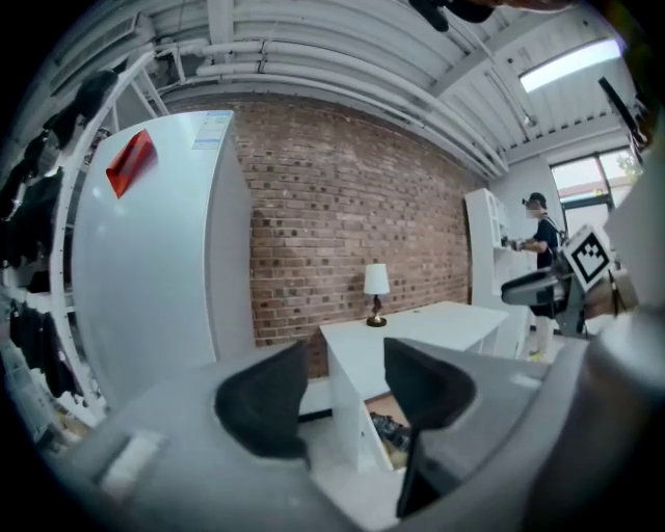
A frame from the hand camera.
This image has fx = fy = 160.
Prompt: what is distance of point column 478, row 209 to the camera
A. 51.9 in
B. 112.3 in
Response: A.

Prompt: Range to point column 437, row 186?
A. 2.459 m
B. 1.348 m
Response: B.

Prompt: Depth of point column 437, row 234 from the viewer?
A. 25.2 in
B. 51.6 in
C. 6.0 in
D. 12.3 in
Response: B.

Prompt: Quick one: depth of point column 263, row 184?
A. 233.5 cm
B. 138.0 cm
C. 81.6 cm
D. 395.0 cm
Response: C.

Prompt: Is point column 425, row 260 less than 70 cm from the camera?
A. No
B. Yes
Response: A.

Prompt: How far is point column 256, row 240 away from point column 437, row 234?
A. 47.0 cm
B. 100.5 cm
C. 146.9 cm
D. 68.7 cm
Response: C.

